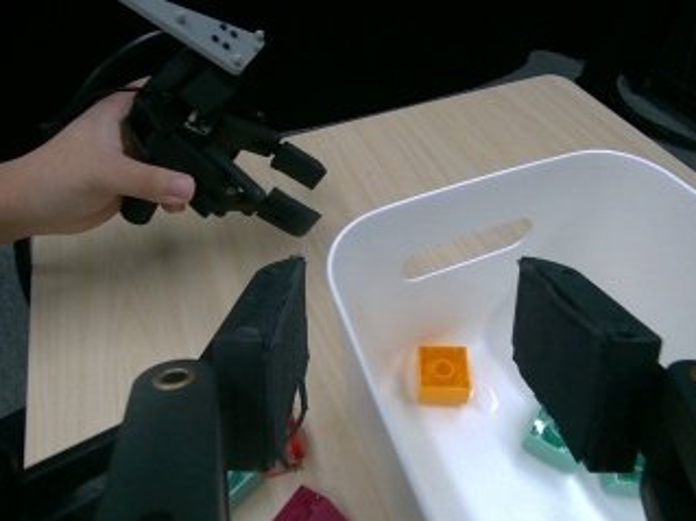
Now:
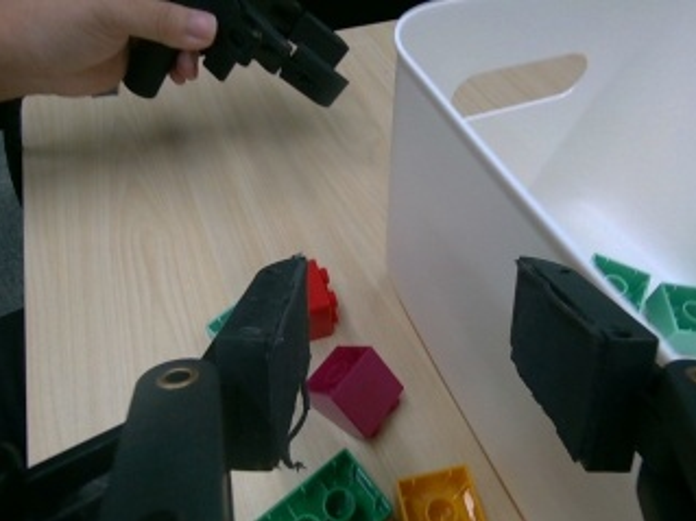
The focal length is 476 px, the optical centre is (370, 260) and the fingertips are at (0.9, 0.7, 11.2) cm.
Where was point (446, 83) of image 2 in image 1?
[392, 262]
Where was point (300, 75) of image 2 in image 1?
[274, 216]
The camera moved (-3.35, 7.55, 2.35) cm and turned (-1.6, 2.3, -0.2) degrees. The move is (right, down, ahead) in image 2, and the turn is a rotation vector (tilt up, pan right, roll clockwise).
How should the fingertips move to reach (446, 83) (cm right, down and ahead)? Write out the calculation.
Match in image 1: (392, 262)
Lens distortion: small
With the camera's turn undone = (392, 262) rotated by (1.6, -2.3, 0.2) degrees = (373, 249)
Shift in y = 249 - 83 = 166 px
Pixels from centre = 249 - 260 = -11 px
Depth = (focal length * move down - pixels from centre * move ahead) / shift = (476 * 7.55 - (-11) * 2.35) / 166 = (3593.8 - (-25.85)) / 166 = 3619.65 / 166 = 21.8 cm
Right of the camera = (x - centre x) * depth / focal length = (446 - 370) * 21.8 / 476 = 3.5 cm
Down from the camera = (y - centre y) * depth / focal length = (83 - 260) * 21.8 / 476 = -8.1 cm
Offset = (right, down, depth) - fingertips = (3.5, -8.1, 21.8) - (0.9, 0.7, 11.2) = (2.6, -8.8, 10.6) cm
Between the fingers? no
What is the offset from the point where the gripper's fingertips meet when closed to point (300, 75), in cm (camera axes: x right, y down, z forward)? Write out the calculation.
Match in image 1: (274, 216)
Lens distortion: small
With the camera's turn undone = (274, 216) rotated by (1.6, -2.3, 0.2) degrees = (254, 202)
Shift in y = 202 - 75 = 127 px
Pixels from centre = 202 - 260 = -58 px
Depth = (focal length * move down - pixels from centre * move ahead) / shift = (476 * 7.55 - (-58) * 2.35) / 127 = (3593.8 - (-136.3)) / 127 = 3730.1 / 127 = 29.4 cm
Right of the camera = (x - centre x) * depth / focal length = (300 - 370) * 29.4 / 476 = -4.3 cm
Down from the camera = (y - centre y) * depth / focal length = (75 - 260) * 29.4 / 476 = -11.4 cm
Offset = (right, down, depth) - fingertips = (-4.3, -11.4, 29.4) - (0.9, 0.7, 11.2) = (-5.2, -12.1, 18.2) cm
Between the fingers? no
